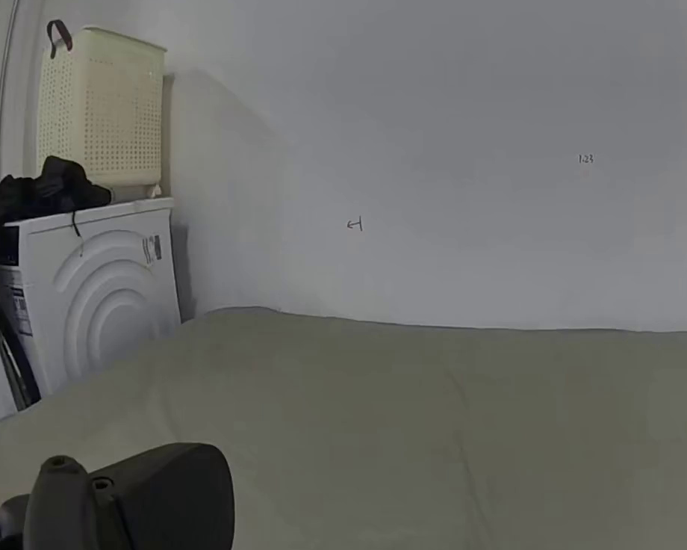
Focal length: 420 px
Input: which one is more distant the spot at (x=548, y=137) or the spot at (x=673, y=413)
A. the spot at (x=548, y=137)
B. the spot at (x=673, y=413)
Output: A. the spot at (x=548, y=137)
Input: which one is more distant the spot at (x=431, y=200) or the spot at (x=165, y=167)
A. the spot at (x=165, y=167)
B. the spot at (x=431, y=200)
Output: A. the spot at (x=165, y=167)
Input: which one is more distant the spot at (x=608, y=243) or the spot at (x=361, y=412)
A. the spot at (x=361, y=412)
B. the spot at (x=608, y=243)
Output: B. the spot at (x=608, y=243)
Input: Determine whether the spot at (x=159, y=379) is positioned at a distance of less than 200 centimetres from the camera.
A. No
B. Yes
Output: B. Yes
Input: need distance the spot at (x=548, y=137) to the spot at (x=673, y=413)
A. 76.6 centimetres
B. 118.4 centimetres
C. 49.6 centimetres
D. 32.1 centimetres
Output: A. 76.6 centimetres
